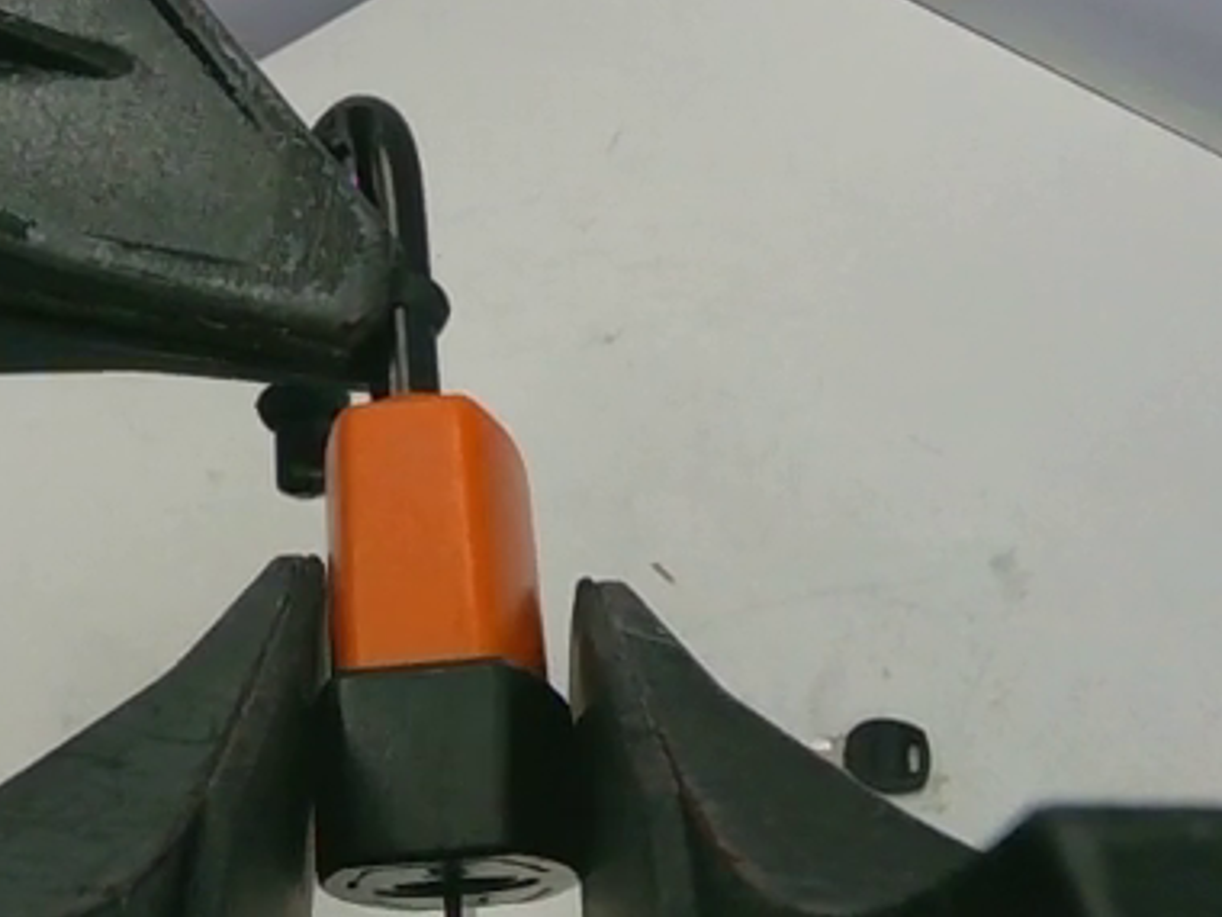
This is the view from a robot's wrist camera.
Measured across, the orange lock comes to two centimetres.
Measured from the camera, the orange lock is thirteen centimetres away.
